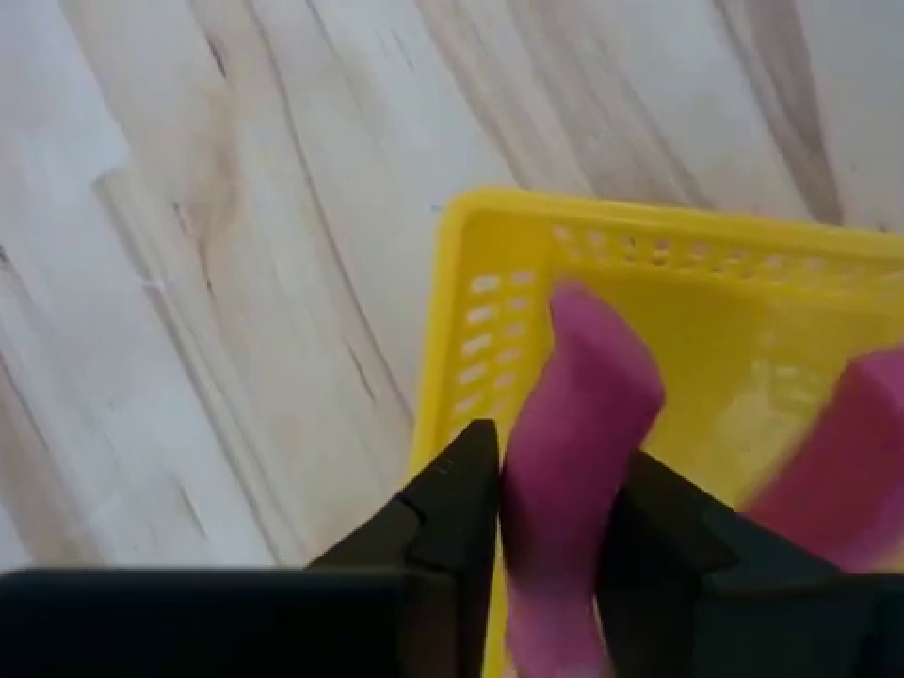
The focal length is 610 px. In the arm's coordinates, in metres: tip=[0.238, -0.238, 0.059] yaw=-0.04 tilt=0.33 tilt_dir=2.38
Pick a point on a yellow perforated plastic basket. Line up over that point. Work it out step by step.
Yellow perforated plastic basket: at (516, 321)
Going straight down, the gripper lands at: (538, 444)
Error right in the image ≈ -0.014 m
Error up in the image ≈ 0.015 m
Image right, in the arm's axes = (cos(yaw), sin(yaw)) = (cos(-0.04), sin(-0.04)) = (0.999, -0.040)
Image up, in the arm's axes = (-sin(yaw), cos(yaw)) = (0.040, 0.999)
Move = error right * image right + error up * image up = -0.014 * (0.999, -0.040) + 0.015 * (0.040, 0.999) = (-0.013, 0.016) m
Target = tip + move = (0.238, -0.238) + (-0.013, 0.016) = (0.225, -0.222) m
Distance to move = sqrt((-0.013)^2 + 0.016^2) = 0.021 m
Lined up already (within 0.02 m)? 0.021 >= 0.02, so no
